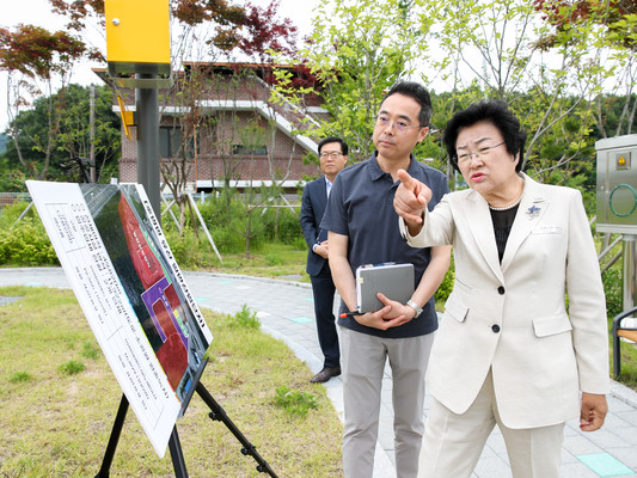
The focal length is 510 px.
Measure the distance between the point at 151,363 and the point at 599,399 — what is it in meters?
1.46

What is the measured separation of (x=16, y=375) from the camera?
4.08 m

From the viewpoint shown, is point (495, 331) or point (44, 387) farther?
point (44, 387)

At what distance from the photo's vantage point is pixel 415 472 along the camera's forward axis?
91.7 inches

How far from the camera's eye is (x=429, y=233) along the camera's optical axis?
173 centimetres

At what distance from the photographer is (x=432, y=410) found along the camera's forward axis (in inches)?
72.7

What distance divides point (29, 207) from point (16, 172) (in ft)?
45.8

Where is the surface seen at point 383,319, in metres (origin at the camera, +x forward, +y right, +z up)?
(2.10, 0.27, -0.33)

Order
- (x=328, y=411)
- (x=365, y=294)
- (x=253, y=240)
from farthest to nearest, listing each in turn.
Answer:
(x=253, y=240) → (x=328, y=411) → (x=365, y=294)

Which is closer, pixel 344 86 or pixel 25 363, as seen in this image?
pixel 25 363

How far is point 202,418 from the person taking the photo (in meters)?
3.44

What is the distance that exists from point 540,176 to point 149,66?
6275mm

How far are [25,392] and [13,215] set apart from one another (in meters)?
10.8

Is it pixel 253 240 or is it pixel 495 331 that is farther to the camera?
pixel 253 240

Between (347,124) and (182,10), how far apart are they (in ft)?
21.1

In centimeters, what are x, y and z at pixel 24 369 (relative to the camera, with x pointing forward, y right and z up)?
(430, -246, -110)

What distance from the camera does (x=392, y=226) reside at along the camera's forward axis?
2.19m

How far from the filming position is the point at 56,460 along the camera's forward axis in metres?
2.89

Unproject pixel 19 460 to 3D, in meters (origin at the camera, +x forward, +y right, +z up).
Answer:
(2.84, -1.65, -1.23)

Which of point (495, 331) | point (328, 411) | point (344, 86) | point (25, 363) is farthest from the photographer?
point (344, 86)

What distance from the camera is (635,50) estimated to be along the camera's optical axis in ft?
24.0

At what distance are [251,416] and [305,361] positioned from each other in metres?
1.21

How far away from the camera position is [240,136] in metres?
12.0
